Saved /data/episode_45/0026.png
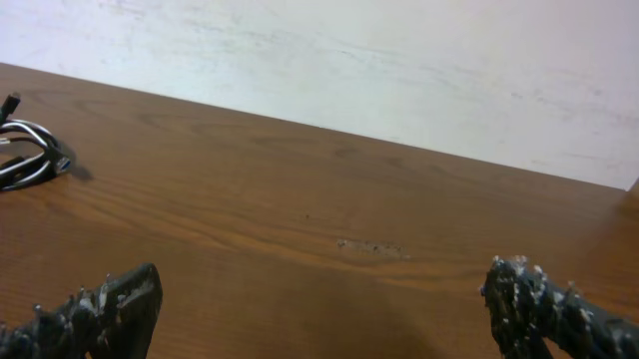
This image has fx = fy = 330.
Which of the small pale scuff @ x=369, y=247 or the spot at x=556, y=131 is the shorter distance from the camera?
small pale scuff @ x=369, y=247

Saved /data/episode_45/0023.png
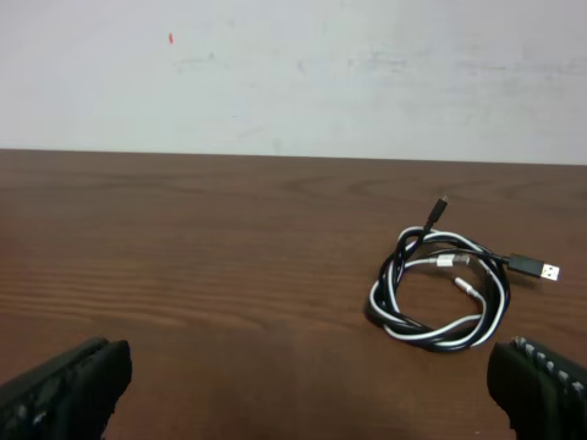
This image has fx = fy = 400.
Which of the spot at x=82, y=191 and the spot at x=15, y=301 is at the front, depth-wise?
spot at x=15, y=301

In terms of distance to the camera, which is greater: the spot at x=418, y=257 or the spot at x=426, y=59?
spot at x=426, y=59

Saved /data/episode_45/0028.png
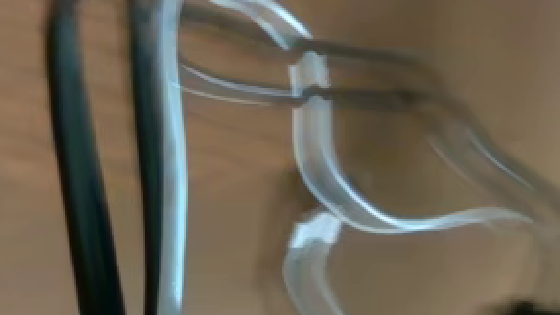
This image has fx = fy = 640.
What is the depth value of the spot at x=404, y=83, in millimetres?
572

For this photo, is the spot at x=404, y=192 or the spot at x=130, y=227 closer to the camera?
spot at x=130, y=227

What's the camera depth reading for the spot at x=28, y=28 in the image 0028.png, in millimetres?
240

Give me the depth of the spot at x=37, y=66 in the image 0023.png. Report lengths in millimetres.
575

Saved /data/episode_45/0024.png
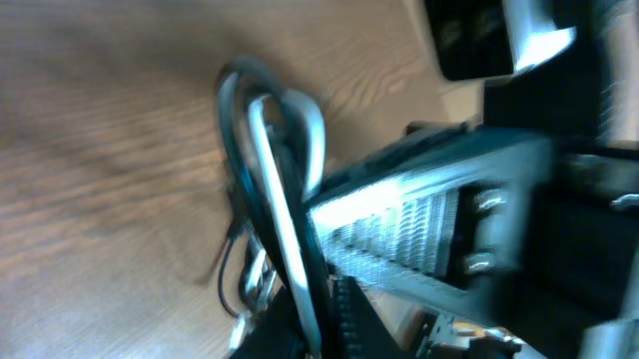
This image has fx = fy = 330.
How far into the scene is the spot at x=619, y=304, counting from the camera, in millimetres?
89

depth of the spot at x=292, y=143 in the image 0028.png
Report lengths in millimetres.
427

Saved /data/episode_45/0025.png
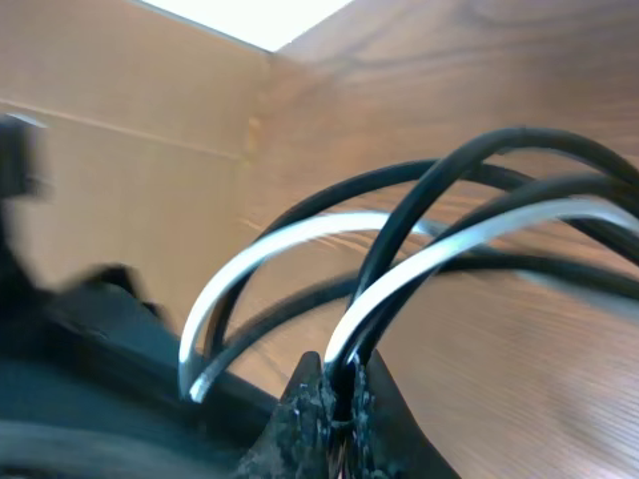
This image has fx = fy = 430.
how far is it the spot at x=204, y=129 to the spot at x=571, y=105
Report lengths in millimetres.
656

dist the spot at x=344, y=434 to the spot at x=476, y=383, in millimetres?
311

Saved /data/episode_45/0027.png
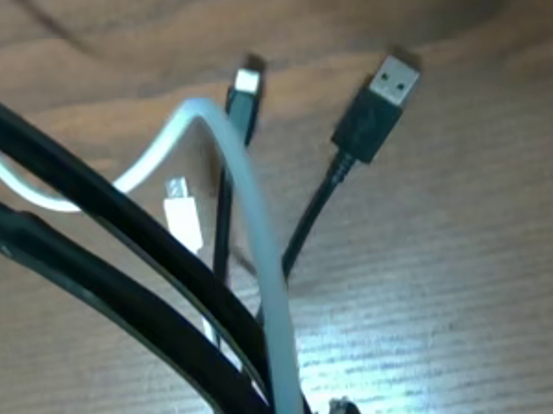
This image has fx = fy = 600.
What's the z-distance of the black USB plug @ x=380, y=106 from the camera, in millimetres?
201

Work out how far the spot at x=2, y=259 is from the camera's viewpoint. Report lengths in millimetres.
242

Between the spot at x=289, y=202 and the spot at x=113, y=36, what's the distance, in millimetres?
87

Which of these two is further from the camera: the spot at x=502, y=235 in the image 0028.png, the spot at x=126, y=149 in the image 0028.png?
spot at x=502, y=235 in the image 0028.png

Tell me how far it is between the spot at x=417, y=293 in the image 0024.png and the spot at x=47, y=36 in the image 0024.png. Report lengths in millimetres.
347

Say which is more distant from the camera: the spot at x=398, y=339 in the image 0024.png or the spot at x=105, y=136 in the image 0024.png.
spot at x=398, y=339 in the image 0024.png

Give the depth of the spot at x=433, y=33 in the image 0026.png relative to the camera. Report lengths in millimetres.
520

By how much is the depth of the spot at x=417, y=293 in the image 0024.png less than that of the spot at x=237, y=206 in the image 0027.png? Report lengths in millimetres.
113

